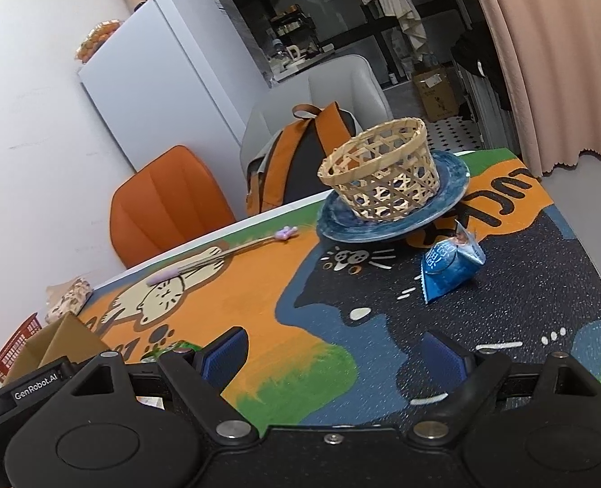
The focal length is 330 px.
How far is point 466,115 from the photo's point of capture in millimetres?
2312

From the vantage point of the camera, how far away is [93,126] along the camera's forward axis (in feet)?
3.735

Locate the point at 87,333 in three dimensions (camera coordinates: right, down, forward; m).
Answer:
(-0.271, 0.110, 0.351)

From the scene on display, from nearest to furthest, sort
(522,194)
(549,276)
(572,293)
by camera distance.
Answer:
(572,293)
(549,276)
(522,194)

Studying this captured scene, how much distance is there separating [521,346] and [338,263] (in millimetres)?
198

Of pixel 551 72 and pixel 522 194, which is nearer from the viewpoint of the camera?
pixel 522 194

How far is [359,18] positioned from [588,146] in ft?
7.705

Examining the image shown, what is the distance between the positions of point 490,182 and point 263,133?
71.7 centimetres

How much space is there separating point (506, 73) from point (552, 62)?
0.236m

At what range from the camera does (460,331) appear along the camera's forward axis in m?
0.199

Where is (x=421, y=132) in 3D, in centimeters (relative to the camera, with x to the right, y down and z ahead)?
(10.4, -9.9, 26.9)

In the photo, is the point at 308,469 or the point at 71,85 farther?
the point at 71,85

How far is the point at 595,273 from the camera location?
16.4 cm

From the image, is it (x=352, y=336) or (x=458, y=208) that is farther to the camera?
(x=458, y=208)

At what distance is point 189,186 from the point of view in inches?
44.38

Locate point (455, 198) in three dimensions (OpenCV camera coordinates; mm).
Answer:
(133, -40, 267)

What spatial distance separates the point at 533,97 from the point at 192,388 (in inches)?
63.43

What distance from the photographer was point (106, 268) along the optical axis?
1.094 meters

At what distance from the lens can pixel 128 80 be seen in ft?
3.412

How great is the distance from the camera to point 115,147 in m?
1.230

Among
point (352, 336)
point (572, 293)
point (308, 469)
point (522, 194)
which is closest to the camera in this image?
point (308, 469)

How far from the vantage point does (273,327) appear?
30.1 centimetres

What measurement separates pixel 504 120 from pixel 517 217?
1.523m
